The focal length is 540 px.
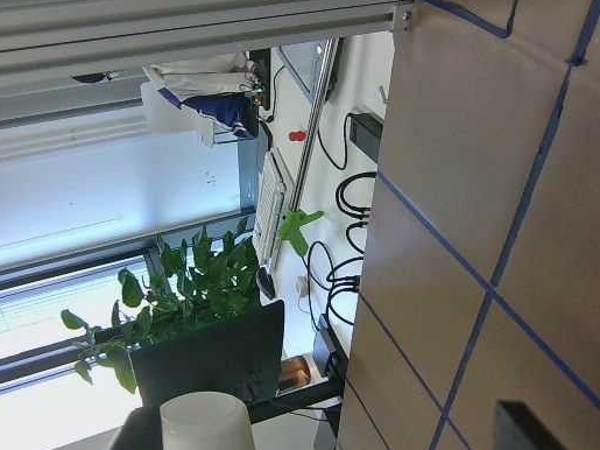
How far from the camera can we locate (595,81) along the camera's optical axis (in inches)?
15.75

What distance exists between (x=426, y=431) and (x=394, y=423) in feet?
0.36

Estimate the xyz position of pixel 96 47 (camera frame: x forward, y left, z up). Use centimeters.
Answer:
(46.4, 17.8, 15.5)

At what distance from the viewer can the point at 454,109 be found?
0.56 meters

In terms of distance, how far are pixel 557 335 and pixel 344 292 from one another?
579mm

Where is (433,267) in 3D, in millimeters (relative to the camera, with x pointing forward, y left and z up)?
(669, -165, -52)

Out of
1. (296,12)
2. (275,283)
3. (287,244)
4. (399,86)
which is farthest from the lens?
(275,283)

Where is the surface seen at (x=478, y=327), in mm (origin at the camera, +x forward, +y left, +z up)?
(614, -201, -115)

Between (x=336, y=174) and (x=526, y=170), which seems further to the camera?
(x=336, y=174)

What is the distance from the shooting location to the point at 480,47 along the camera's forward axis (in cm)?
50.1

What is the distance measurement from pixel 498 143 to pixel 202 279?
2.68 meters

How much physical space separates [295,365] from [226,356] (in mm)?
454

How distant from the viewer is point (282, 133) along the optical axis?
125.0 centimetres

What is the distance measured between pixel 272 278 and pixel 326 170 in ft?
2.12

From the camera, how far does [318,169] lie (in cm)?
110.1

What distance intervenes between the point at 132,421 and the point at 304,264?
3.880ft

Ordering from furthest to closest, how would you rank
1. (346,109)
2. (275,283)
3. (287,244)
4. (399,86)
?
(275,283), (287,244), (346,109), (399,86)

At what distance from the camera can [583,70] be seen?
0.41m

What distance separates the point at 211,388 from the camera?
116.8cm

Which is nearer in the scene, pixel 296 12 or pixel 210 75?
pixel 296 12

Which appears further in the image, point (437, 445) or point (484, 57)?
point (437, 445)

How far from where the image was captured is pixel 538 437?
0.12m

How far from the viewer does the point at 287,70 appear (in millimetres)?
1128
